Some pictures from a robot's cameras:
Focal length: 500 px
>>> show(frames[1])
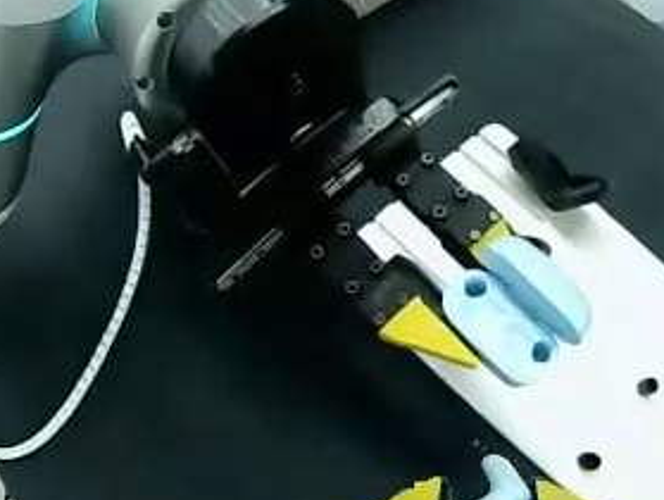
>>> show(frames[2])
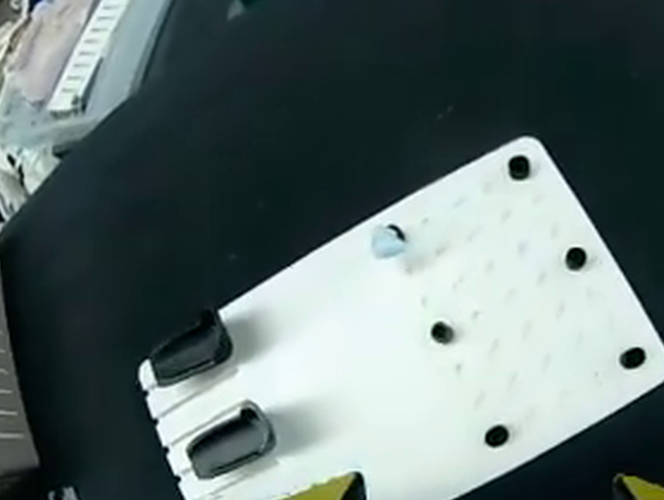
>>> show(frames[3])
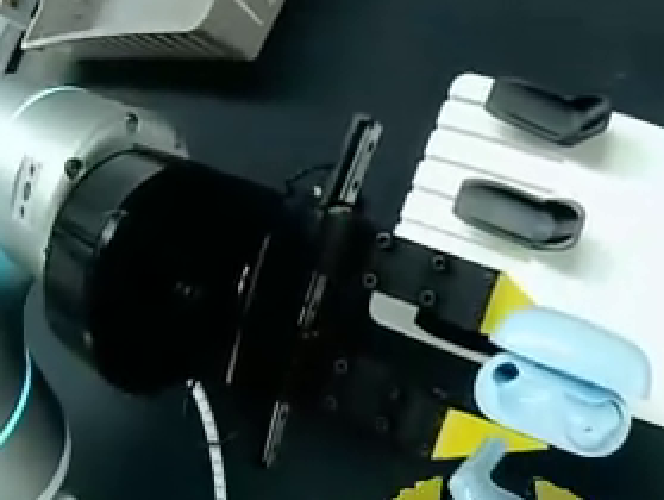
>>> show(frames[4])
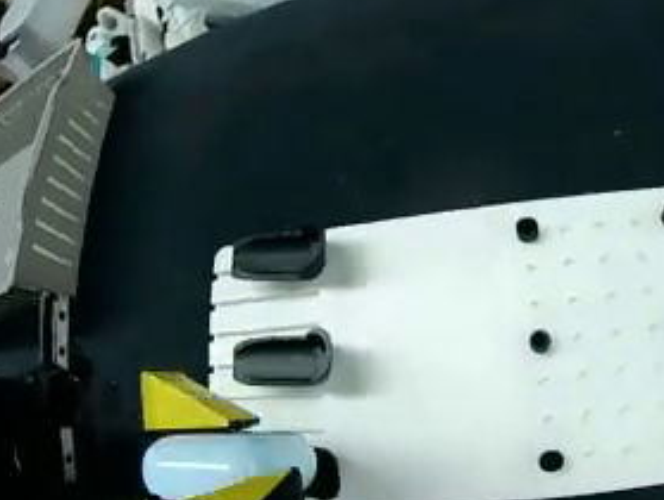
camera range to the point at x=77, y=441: 7.0 inches
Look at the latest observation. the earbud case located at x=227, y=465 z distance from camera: 5.2 inches
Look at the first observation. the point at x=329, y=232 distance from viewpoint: 7.9 inches
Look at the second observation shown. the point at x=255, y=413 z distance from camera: 9.9 inches
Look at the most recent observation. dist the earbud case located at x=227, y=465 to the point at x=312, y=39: 13.4 inches
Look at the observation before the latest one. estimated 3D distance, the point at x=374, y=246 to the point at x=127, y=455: 13.8 inches
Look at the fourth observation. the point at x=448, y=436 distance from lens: 9.3 inches
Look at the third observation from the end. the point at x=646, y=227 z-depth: 9.4 inches
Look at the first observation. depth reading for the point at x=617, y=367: 10.3 inches
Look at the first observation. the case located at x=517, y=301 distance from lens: 6.7 inches
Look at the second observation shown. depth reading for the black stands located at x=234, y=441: 10.2 inches
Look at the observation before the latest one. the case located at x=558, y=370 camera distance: 5.2 inches
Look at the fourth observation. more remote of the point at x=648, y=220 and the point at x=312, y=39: The point at x=312, y=39
